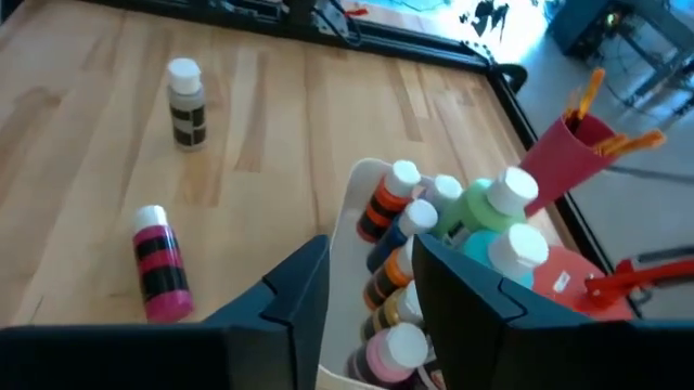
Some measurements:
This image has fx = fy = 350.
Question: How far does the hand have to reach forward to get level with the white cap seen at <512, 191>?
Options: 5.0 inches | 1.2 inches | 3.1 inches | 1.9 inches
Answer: 5.0 inches

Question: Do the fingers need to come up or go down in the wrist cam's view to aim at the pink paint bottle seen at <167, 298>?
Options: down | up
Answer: down

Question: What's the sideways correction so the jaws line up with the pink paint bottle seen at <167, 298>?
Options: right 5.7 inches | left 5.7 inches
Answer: left 5.7 inches

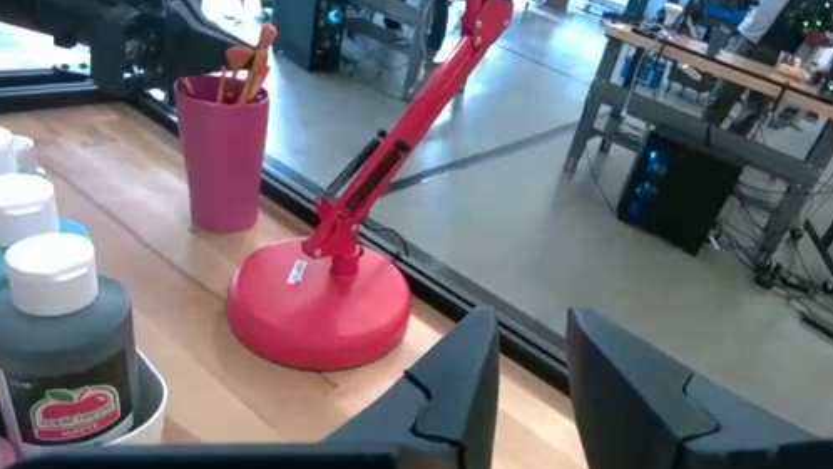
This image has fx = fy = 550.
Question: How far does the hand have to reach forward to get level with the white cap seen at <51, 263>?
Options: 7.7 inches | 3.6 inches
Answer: 3.6 inches

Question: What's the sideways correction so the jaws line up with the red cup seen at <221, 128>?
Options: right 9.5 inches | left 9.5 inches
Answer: left 9.5 inches

